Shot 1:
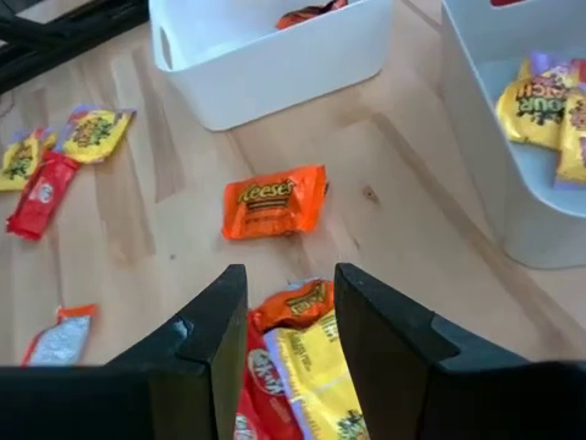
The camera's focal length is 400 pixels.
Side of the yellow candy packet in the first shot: left.
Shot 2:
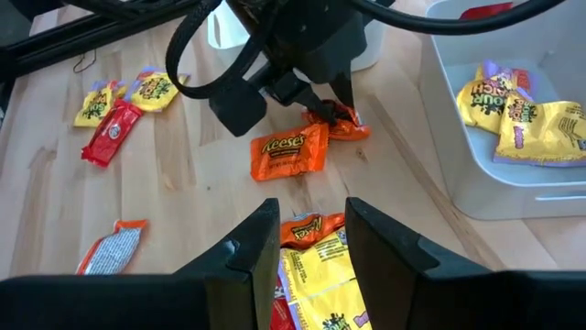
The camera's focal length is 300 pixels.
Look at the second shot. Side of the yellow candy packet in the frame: right.
